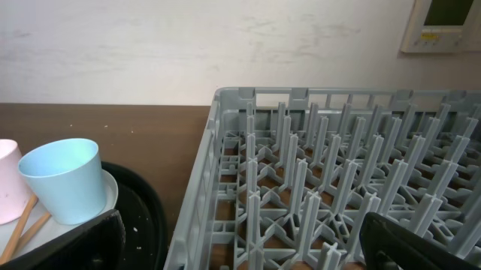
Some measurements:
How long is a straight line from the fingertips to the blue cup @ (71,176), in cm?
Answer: 23.4
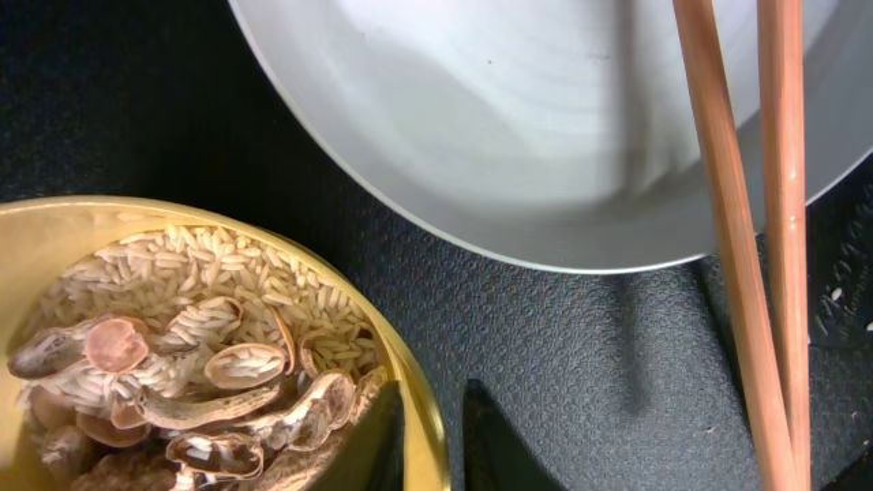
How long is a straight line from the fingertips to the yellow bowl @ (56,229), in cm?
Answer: 9.4
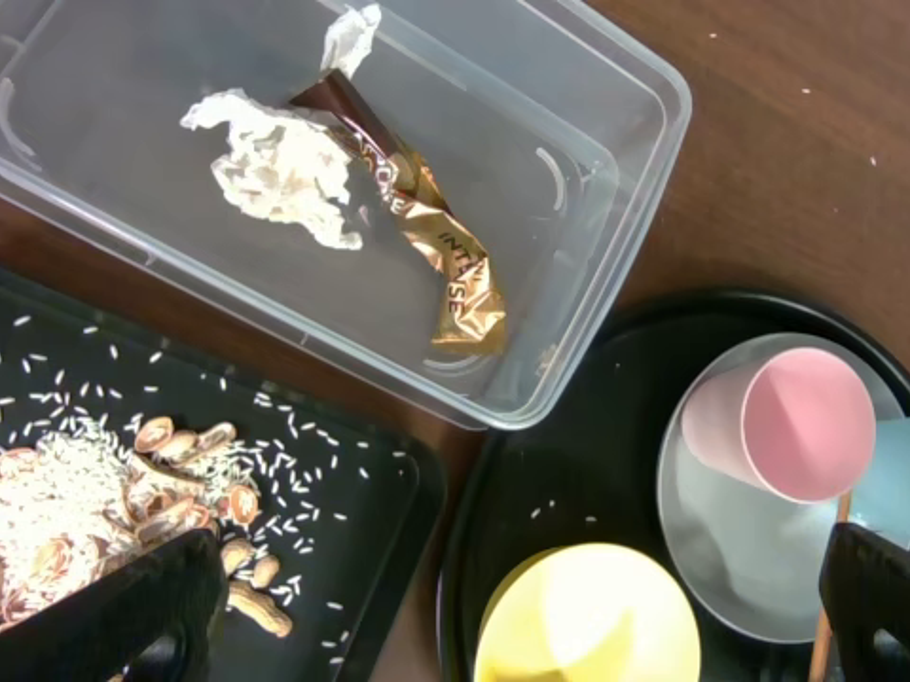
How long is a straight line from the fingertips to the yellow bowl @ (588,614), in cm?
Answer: 28.5
